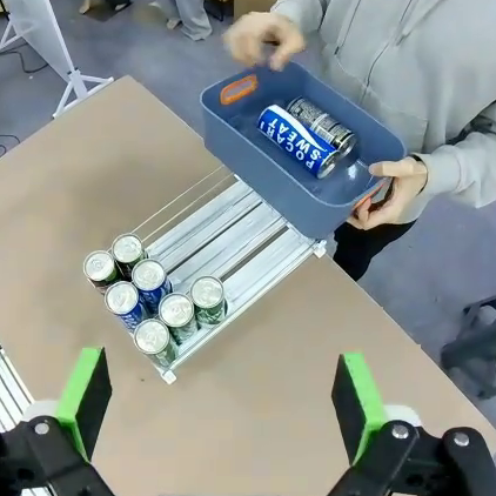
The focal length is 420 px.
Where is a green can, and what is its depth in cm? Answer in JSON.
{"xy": [207, 290], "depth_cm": 62.1}
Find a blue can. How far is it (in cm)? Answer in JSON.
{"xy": [306, 148], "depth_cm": 60.4}
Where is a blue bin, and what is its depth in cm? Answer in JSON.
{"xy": [314, 205], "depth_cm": 54.1}
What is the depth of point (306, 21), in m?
0.636
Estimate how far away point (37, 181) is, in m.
0.885
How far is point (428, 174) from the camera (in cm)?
54.3
